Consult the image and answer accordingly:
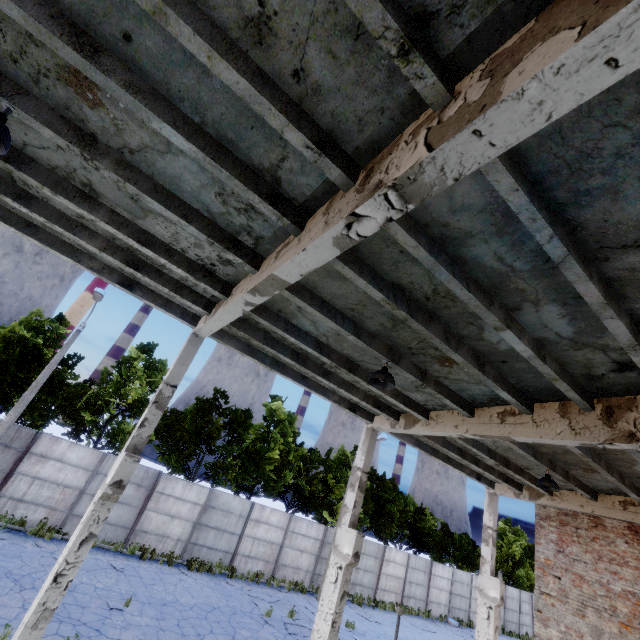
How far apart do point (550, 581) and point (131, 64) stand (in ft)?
54.7

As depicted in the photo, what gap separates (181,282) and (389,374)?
14.9 feet

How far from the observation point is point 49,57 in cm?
340

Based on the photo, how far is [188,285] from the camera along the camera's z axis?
6582mm

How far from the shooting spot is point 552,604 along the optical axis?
10430 millimetres

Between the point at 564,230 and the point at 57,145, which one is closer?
the point at 564,230

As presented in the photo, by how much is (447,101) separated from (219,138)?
2.45 metres

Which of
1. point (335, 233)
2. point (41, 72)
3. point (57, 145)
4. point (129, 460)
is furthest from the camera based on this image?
point (129, 460)

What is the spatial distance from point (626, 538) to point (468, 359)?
10.2 m

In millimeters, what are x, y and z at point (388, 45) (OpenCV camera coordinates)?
(499, -2000, 2332)

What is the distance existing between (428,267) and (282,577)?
77.9 ft

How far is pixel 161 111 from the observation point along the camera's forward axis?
334 centimetres

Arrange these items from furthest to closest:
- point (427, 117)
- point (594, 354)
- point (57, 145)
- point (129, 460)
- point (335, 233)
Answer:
point (129, 460) > point (594, 354) > point (57, 145) > point (335, 233) > point (427, 117)

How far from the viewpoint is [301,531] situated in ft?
70.8

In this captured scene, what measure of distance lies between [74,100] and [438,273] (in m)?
4.81

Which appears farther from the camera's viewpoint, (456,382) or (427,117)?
(456,382)

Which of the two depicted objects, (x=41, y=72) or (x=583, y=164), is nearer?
(x=583, y=164)

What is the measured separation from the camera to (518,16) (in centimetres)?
218

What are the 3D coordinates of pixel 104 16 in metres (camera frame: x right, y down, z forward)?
(-1.98, -2.79, 2.94)

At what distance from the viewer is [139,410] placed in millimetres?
20875

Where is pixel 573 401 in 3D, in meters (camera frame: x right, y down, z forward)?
(4.50, 1.45, 5.68)

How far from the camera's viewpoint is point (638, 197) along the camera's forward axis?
288cm

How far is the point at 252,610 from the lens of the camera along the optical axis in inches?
580
